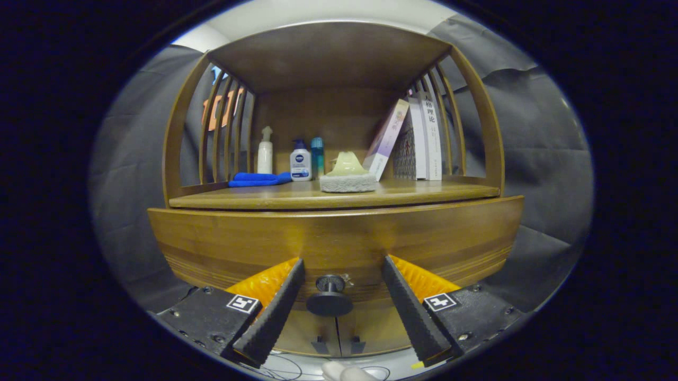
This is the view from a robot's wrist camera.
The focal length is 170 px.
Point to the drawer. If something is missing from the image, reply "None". (339,241)
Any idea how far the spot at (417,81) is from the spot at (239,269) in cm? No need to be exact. 63
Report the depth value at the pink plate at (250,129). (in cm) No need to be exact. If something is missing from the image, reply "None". None
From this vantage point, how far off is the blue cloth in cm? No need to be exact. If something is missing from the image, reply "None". 37
